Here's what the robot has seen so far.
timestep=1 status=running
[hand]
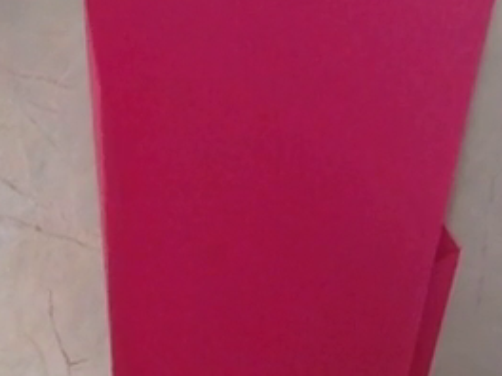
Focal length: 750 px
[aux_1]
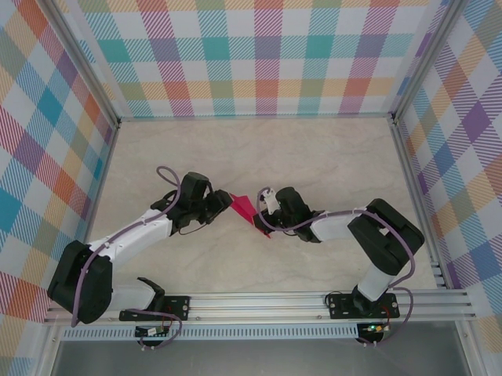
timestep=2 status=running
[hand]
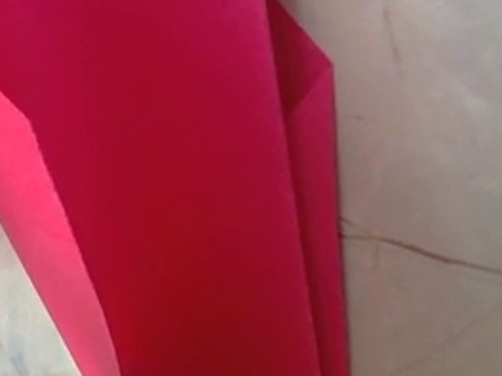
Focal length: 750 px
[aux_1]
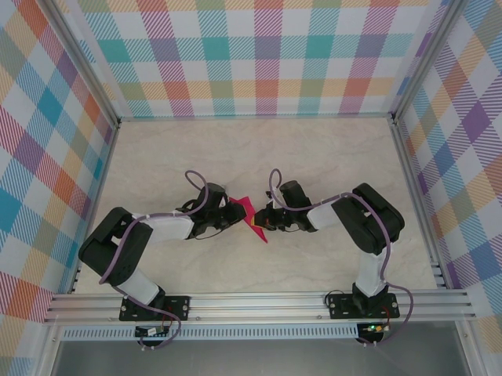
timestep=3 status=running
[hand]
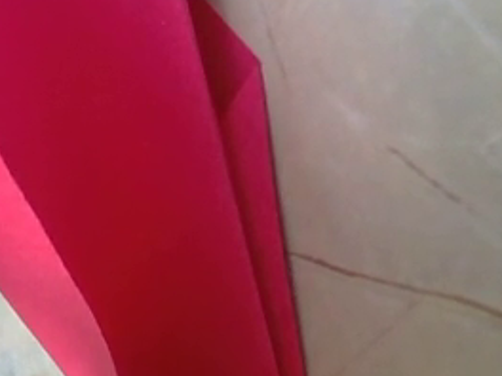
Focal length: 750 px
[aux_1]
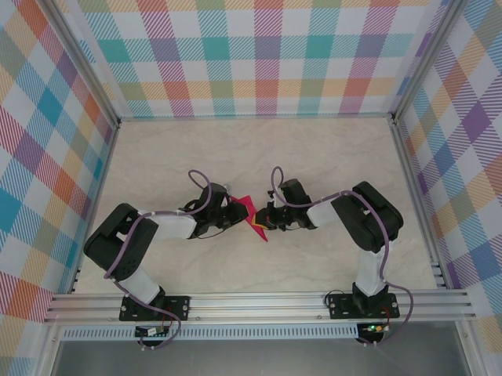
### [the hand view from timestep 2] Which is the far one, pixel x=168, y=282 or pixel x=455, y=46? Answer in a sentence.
Depth comparison of pixel x=168, y=282 and pixel x=455, y=46: the farther is pixel x=168, y=282.

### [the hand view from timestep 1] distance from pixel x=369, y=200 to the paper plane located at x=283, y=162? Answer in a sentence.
Pixel x=369, y=200 and the paper plane located at x=283, y=162 are 1.7 cm apart.

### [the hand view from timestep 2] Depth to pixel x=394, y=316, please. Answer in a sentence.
Pixel x=394, y=316 has a depth from the camera of 7.2 cm.

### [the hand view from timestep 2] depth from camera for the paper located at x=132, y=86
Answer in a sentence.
The paper located at x=132, y=86 appears at a camera distance of 8.3 cm.

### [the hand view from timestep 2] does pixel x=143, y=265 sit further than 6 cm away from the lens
Yes

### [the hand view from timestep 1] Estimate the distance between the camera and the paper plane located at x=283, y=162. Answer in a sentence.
The paper plane located at x=283, y=162 is at a depth of 14.1 cm.

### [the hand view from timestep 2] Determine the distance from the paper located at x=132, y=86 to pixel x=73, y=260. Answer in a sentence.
In the real scene, the paper located at x=132, y=86 and pixel x=73, y=260 are separated by 2.5 cm, point to point.

